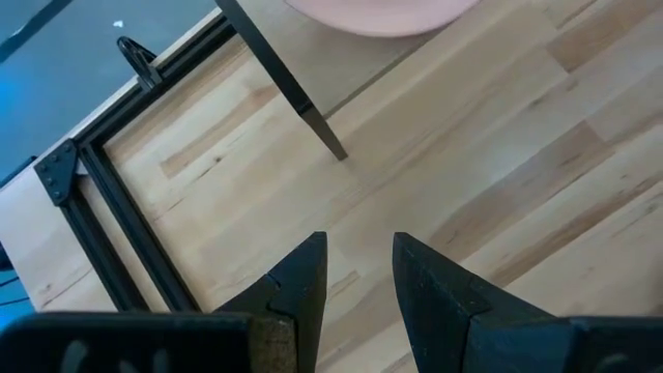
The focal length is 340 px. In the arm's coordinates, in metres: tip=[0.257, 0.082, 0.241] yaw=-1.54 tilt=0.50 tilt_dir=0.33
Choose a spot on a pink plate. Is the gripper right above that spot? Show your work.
Pink plate: pixel (406, 24)
Spot straight below the gripper: (382, 236)
Offset right in the image ~ 0.022 m
Offset up in the image ~ 0.134 m
Image right, in the arm's axes = (cos(yaw), sin(yaw)) = (cos(-1.54), sin(-1.54)) = (0.031, -1.000)
Image up, in the arm's axes = (-sin(yaw), cos(yaw)) = (1.000, 0.031)
Move = offset right * image right + offset up * image up = 0.022 * (0.031, -1.000) + 0.134 * (1.000, 0.031) = (0.135, -0.018) m
Goal = tip + move = (0.257, 0.082) + (0.135, -0.018) = (0.392, 0.064) m
Length of the move = sqrt(0.135**2 + (-0.018)**2) = 0.136 m
Lined up (within 0.02 m)? 0.136 >= 0.02, so no
